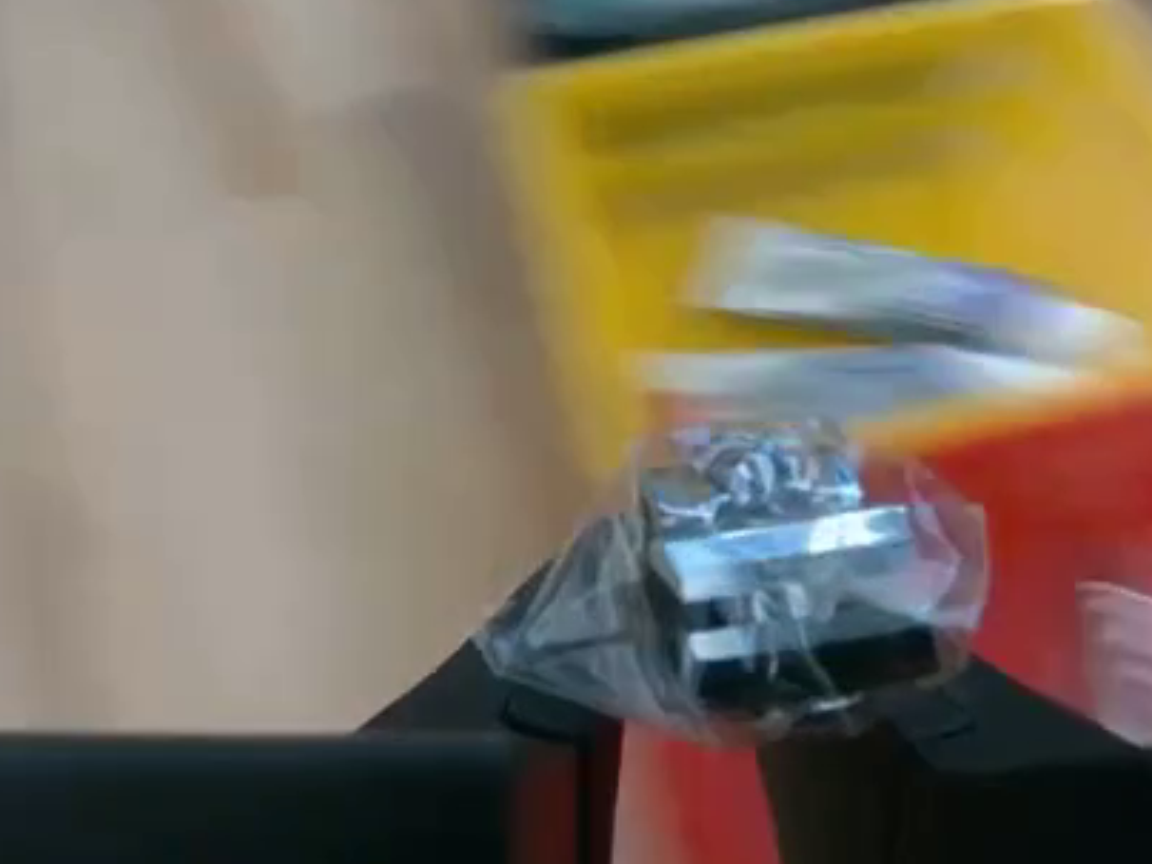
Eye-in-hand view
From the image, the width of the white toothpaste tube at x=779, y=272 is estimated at 0.8 inches.
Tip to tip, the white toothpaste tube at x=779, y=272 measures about 4.4 inches.
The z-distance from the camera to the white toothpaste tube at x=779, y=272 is 9.9 inches.
